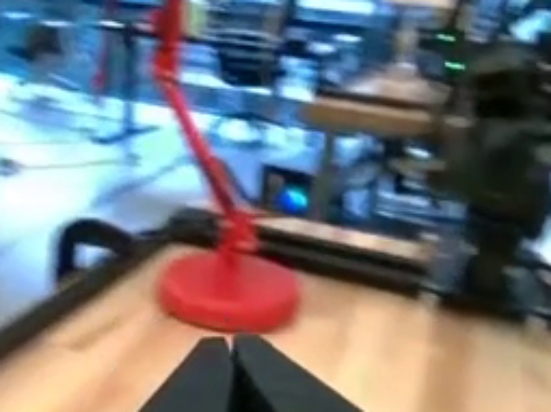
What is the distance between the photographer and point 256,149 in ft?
12.51

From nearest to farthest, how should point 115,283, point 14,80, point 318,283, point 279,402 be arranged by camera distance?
1. point 279,402
2. point 115,283
3. point 318,283
4. point 14,80

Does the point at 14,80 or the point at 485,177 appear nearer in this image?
the point at 485,177

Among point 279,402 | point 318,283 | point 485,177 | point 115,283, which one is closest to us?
point 279,402

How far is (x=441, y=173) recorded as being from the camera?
617 mm

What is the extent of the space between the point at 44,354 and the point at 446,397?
0.34 metres

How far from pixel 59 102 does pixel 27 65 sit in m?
0.37

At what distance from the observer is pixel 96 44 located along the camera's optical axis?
194.19 inches

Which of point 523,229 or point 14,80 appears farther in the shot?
point 14,80

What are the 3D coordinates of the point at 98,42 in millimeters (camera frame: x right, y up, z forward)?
(-1269, 1169, 4926)

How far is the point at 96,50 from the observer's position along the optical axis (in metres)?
4.94

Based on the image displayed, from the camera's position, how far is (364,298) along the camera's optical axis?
2.556 feet

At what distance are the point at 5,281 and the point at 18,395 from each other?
7.467 feet

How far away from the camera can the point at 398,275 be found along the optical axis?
2.699ft

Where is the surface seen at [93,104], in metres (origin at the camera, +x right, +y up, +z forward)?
(-1.326, 0.738, 5.007)

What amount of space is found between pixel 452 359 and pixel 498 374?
0.04m

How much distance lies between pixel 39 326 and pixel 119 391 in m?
0.12

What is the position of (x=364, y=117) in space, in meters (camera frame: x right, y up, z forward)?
(0.244, 0.251, 2.083)

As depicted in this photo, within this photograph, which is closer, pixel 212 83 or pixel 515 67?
pixel 515 67

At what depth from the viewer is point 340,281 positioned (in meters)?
0.82

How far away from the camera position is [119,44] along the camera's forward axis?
4.90m

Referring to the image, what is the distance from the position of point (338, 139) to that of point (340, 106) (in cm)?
13.4

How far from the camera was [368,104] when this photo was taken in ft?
7.04
